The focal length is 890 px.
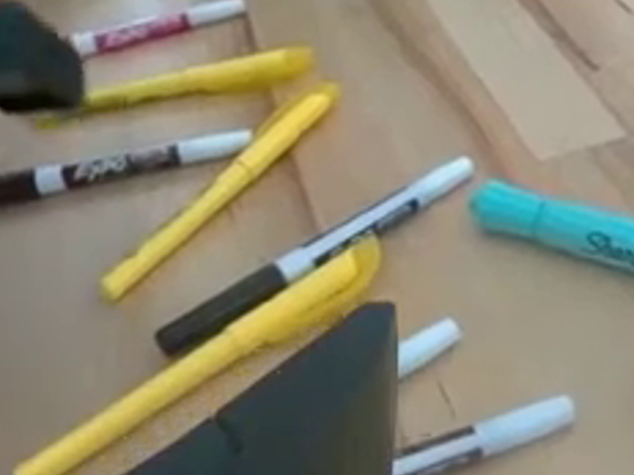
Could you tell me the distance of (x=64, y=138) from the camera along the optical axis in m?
0.43

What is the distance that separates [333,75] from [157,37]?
11.1 centimetres

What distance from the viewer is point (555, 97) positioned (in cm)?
38.4

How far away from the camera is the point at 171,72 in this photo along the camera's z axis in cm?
45.4

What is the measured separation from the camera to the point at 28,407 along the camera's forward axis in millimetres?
310

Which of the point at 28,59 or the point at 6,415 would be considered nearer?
the point at 28,59

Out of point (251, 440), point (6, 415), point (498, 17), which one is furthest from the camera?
point (498, 17)

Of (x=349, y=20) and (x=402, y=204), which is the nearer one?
(x=402, y=204)

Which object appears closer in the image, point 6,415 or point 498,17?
point 6,415

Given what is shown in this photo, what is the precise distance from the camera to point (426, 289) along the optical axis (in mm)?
314

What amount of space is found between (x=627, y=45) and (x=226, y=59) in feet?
0.65

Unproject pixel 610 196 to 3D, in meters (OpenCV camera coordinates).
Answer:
(0.114, -0.016, 0.331)

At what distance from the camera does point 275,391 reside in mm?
80

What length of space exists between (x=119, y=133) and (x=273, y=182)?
0.09 m

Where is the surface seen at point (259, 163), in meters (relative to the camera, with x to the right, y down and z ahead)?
(-0.022, -0.031, 0.375)

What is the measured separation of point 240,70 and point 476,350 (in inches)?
7.86

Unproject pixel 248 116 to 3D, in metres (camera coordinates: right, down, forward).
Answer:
(-0.030, -0.056, 0.415)

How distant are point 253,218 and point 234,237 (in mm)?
12

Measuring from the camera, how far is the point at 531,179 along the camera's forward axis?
0.35 metres

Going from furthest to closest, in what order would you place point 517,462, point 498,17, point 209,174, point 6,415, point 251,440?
1. point 498,17
2. point 209,174
3. point 6,415
4. point 517,462
5. point 251,440

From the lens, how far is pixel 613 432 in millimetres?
258

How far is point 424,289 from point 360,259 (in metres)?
0.03

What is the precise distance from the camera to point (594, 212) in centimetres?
30.6
